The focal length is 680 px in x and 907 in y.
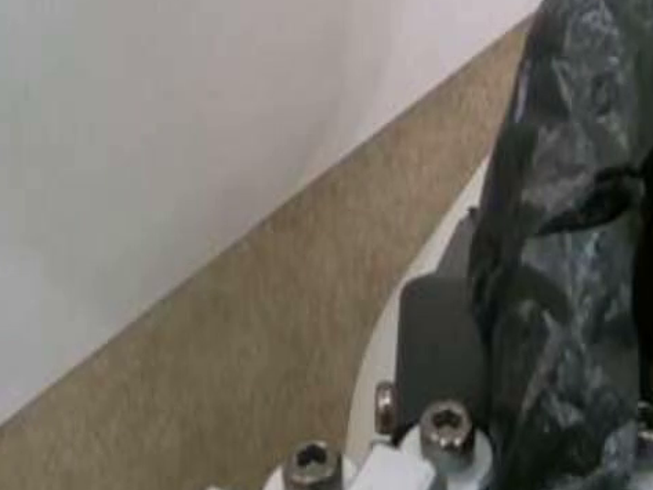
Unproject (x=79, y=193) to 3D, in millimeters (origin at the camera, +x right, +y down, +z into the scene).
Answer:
(-110, -17, 328)

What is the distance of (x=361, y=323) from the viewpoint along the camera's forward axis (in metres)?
0.457

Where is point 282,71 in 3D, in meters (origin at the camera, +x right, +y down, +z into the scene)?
(-0.023, -0.072, 0.382)

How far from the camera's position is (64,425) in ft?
1.261

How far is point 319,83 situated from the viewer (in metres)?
0.415

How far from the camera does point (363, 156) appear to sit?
19.51 inches

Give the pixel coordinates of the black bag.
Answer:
(577, 185)

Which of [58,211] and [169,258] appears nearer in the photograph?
[58,211]

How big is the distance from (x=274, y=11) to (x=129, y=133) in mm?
83

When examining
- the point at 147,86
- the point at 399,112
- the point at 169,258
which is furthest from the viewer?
the point at 399,112

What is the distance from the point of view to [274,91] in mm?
387

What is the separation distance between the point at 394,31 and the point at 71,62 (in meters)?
0.220

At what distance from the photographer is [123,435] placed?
39.1 centimetres

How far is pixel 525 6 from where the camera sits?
57.6cm

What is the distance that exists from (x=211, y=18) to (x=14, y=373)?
0.167 meters

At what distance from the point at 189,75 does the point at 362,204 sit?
179 millimetres

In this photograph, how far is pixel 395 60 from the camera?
1.520 ft

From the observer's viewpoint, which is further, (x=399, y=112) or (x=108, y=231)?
(x=399, y=112)
